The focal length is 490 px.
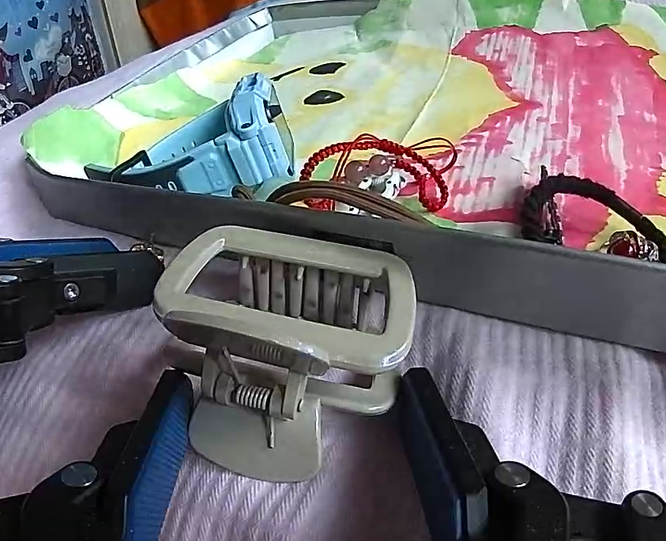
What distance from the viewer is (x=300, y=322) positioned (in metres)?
0.10

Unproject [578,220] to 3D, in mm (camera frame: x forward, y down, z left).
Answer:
(152, -16, -85)

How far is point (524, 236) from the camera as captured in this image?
0.13m

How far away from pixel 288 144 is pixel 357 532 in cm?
14.2

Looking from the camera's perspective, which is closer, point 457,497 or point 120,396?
point 457,497

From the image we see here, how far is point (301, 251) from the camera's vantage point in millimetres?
114

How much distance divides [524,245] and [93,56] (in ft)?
4.16

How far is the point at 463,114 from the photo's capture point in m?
0.22

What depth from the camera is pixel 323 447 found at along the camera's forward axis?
10.9cm

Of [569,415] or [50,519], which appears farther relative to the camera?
[569,415]

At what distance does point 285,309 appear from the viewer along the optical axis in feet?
0.40

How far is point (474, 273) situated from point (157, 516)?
89 mm

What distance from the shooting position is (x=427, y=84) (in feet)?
0.84

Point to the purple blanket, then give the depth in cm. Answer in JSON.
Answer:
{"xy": [642, 437], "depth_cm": 9.3}

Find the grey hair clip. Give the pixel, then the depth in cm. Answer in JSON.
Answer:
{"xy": [283, 350], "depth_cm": 9.5}

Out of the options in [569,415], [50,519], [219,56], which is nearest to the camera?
[50,519]

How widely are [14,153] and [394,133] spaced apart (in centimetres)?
21.0

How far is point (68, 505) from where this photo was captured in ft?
0.21

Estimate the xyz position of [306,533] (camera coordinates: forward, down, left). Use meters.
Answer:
(0.095, 0.057, 0.005)
